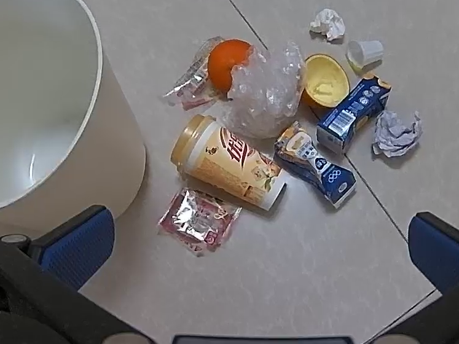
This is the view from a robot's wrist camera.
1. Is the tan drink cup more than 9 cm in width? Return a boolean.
False
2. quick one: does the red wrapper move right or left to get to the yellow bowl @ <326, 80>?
Right
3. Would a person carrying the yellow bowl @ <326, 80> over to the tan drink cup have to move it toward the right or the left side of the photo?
Left
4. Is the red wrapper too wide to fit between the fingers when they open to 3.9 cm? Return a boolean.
True
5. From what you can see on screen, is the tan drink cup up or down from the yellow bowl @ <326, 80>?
Down
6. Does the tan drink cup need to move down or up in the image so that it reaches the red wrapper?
Down
